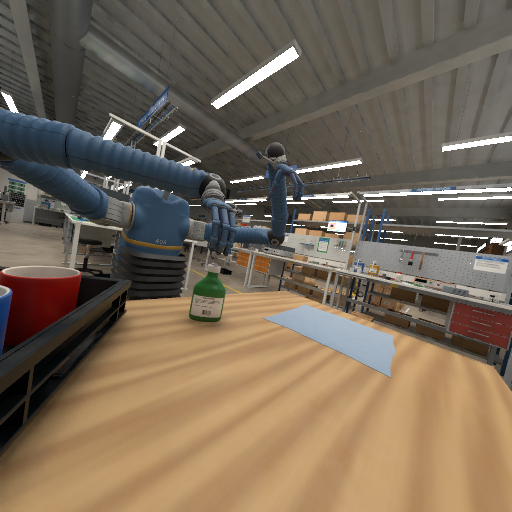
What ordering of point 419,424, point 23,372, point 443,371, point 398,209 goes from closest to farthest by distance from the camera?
point 23,372
point 419,424
point 443,371
point 398,209

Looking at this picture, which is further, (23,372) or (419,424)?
(419,424)

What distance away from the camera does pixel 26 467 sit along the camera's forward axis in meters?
0.141

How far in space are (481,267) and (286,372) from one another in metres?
3.522

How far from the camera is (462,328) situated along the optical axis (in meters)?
2.015

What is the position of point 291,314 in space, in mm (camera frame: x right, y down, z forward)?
(116, 191, 614)

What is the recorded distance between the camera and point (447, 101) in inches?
121.75

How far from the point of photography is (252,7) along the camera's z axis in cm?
236.8

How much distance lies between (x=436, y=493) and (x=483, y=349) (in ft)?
12.013

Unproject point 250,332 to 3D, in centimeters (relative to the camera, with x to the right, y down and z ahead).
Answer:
(-1.3, 17.7, 43.3)

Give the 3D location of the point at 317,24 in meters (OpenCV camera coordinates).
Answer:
(0.777, -2.924, 2.371)

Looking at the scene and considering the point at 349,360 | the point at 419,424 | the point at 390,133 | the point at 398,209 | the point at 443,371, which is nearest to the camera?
the point at 419,424

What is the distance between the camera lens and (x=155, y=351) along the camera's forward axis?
0.991 feet

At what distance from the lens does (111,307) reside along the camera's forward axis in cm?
32.8

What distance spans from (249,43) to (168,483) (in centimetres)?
426.7

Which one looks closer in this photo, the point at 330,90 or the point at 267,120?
the point at 330,90

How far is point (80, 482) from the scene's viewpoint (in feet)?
0.456

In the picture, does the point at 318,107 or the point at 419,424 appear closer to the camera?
the point at 419,424

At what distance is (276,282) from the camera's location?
5.750m

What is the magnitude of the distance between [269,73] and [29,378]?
3008 mm

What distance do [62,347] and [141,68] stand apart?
4.099 metres

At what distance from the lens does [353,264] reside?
3409 millimetres

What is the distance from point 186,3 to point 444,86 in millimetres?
3879
